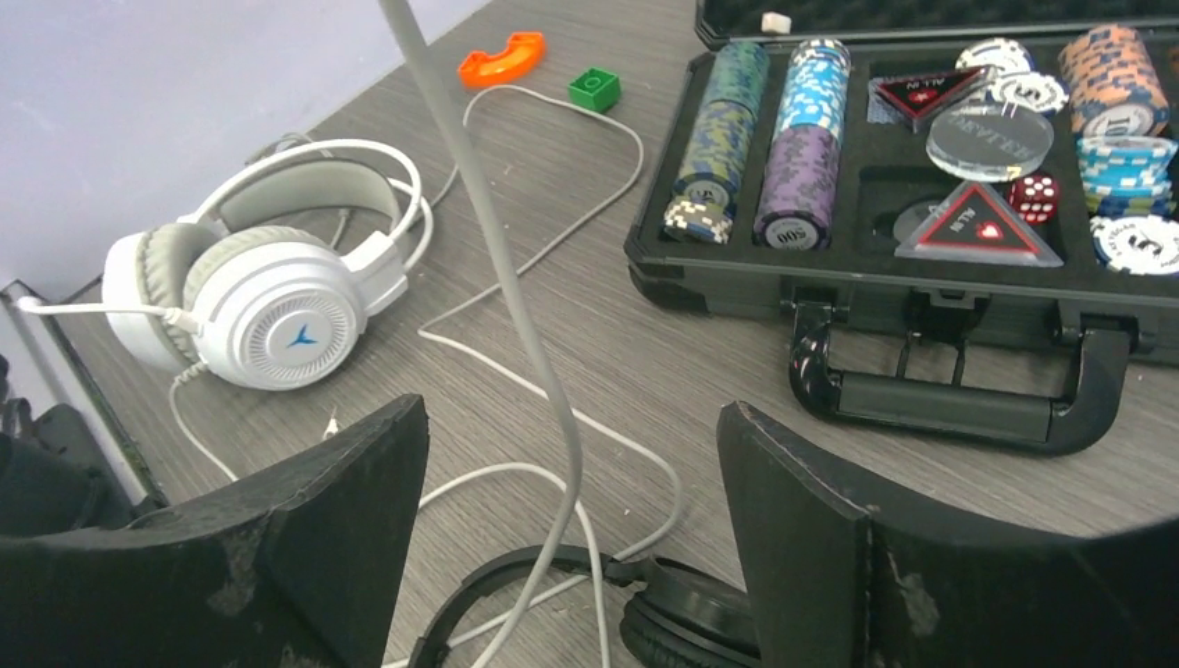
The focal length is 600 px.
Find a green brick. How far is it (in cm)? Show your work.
Pixel: (595, 89)
Edge pixels: (573, 82), (619, 97)
Apparent span = √((619 - 573)² + (97 - 82)²) = 48 px
True span ≈ 4.2 cm
Depth = focal length × true span / apparent span = 600 × 4.2 / 48 = 52.5 cm
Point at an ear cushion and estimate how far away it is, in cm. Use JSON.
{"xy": [256, 237], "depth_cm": 34.5}
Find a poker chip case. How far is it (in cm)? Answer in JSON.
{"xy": [1086, 312], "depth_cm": 26.4}
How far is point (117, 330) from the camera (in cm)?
35.5
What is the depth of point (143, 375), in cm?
44.5
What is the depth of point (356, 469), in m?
0.10
